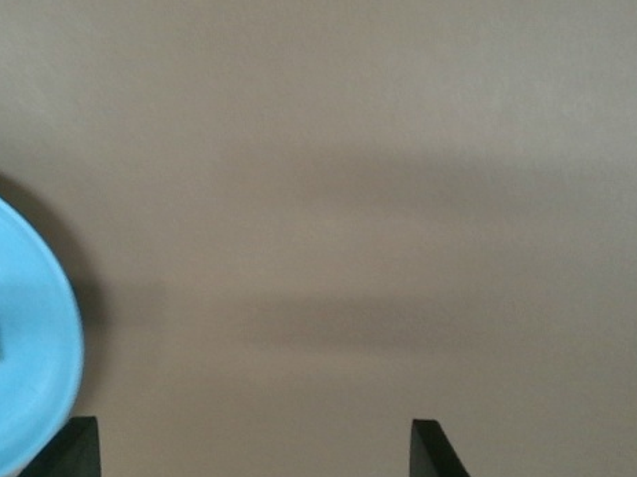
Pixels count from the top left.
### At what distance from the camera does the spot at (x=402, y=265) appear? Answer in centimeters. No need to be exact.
33 cm

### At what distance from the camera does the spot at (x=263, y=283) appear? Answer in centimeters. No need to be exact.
32 cm

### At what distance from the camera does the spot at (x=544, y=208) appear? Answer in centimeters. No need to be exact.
34 cm

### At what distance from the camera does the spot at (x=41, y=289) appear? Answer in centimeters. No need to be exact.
29 cm

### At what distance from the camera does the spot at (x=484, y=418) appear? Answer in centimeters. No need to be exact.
37 cm

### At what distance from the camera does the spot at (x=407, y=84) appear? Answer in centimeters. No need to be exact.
31 cm

